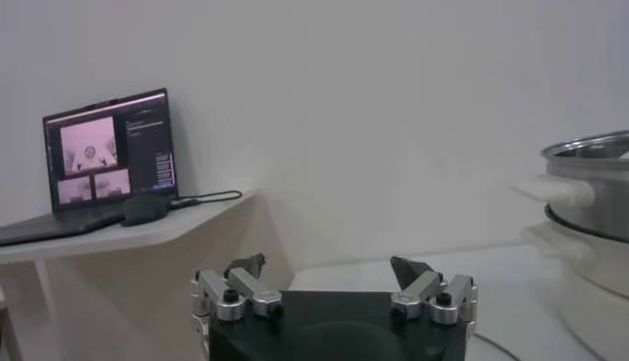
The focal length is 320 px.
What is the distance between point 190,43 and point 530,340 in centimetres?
82.8

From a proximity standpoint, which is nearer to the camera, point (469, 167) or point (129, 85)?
point (469, 167)

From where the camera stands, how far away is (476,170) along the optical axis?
25.80 inches

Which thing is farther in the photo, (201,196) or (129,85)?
(129,85)

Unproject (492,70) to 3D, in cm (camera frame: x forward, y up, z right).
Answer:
(62.7, 21.8, 34.5)

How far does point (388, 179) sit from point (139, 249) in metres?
0.655

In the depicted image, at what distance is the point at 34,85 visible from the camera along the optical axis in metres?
0.829

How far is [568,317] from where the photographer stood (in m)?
0.381

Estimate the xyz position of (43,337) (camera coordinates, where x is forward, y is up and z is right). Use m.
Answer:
(0.765, -0.373, -0.650)

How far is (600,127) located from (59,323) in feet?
4.628

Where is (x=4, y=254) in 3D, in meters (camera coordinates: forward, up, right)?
(0.482, -0.109, -0.468)

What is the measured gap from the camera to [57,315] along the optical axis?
3.010 feet

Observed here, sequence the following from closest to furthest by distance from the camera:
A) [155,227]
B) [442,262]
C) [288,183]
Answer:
[155,227] < [442,262] < [288,183]

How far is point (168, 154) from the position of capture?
0.745m

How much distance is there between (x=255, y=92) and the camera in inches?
28.45

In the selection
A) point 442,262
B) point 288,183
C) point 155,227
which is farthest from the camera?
point 288,183

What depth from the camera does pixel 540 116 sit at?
0.622 meters

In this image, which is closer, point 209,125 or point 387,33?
point 387,33

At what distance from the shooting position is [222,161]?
2.489 feet

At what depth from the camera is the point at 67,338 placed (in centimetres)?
92.3

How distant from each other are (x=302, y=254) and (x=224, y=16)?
56.5 centimetres

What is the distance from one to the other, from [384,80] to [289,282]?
500 millimetres

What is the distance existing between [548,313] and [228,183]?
0.641 metres
